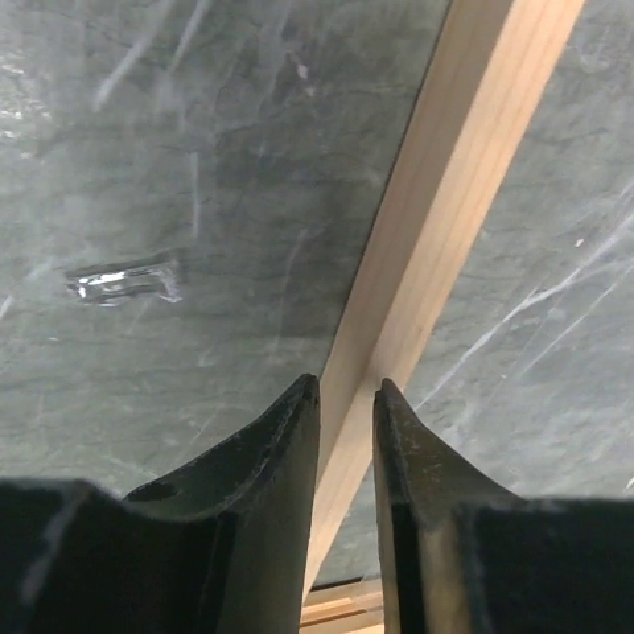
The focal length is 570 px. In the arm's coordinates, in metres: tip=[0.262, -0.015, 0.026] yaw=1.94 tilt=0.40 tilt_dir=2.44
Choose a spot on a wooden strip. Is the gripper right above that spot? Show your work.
Wooden strip: pixel (501, 42)
Where the gripper would land: (323, 337)
Error right in the image: about 0.036 m
Error up in the image: about 0.079 m
Image right, in the arm's axes = (cos(yaw), sin(yaw)) = (cos(1.94), sin(1.94)) = (-0.361, 0.933)
Image up, in the arm's axes = (-sin(yaw), cos(yaw)) = (-0.933, -0.361)
Move = error right * image right + error up * image up = 0.036 * (-0.361, 0.933) + 0.079 * (-0.933, -0.361) = (-0.087, 0.005) m
New position = tip + move = (0.262, -0.015) + (-0.087, 0.005) = (0.175, -0.010) m
Length of the move = sqrt((-0.087)^2 + 0.005^2) = 0.087 m
Lined up (within 0.02 m)? 0.087 >= 0.02, so no
